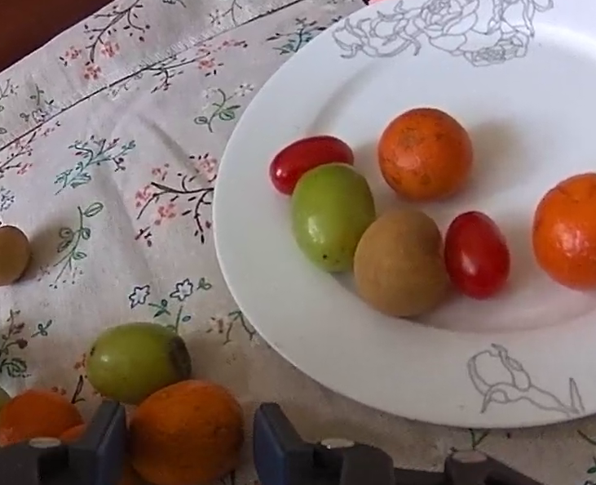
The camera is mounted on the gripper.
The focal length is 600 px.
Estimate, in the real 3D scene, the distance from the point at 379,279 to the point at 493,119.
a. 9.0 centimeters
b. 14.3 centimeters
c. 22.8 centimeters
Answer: a
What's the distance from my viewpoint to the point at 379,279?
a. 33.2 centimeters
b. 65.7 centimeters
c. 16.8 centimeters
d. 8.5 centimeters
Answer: c
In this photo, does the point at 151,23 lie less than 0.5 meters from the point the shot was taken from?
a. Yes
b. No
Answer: a
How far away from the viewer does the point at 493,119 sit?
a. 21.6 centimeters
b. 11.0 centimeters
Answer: a
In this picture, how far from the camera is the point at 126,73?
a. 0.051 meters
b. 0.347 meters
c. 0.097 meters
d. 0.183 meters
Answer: b
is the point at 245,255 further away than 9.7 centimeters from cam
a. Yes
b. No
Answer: a
